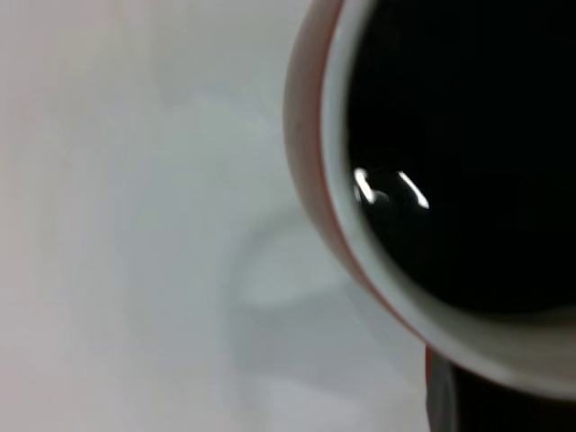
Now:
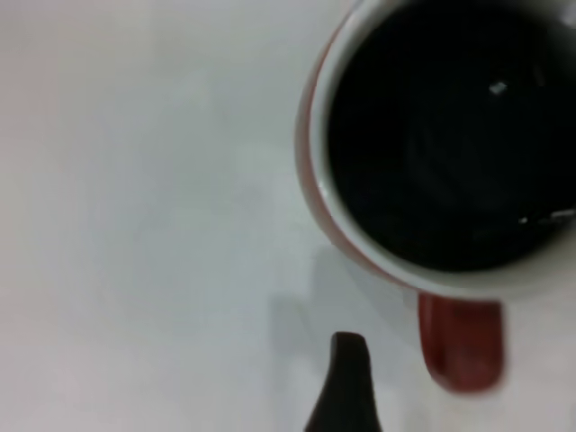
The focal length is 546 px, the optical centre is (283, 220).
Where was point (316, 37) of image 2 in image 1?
out of view
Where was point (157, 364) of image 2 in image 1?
out of view
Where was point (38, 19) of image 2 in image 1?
out of view
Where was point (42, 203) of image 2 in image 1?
out of view
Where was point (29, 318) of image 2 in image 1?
out of view
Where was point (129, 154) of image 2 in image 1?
out of view
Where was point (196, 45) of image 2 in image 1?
out of view
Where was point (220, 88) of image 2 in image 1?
out of view
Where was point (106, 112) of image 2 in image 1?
out of view
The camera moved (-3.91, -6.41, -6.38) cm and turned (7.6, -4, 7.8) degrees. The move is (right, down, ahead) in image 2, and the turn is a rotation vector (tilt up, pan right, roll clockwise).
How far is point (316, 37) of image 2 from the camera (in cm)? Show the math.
Same point in image 1: out of view, so can't triangulate
Depth ≈ 23.5 cm
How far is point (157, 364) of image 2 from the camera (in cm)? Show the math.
Same point in image 1: out of view, so can't triangulate
Depth ≈ 26.1 cm
